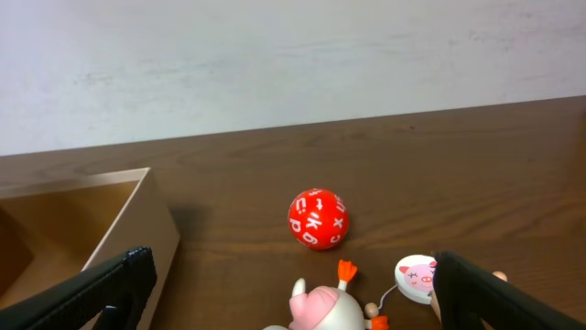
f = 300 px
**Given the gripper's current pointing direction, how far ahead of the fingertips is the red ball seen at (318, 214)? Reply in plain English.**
Along the gripper's pointing direction, the red ball seen at (318, 214) lies ahead of the fingertips by 166 mm.

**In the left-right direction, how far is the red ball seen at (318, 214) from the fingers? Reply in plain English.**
The off-center distance of the red ball seen at (318, 214) from the gripper centerline is 25 mm right.

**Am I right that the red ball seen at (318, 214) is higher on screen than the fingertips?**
Yes.

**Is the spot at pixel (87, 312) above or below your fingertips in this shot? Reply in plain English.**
The spot at pixel (87, 312) appears below the fingertips in the shot.

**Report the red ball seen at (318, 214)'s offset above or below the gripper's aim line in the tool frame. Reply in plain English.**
In the end effector's frame, the vertical correction needed to align with the red ball seen at (318, 214) is 91 mm down.

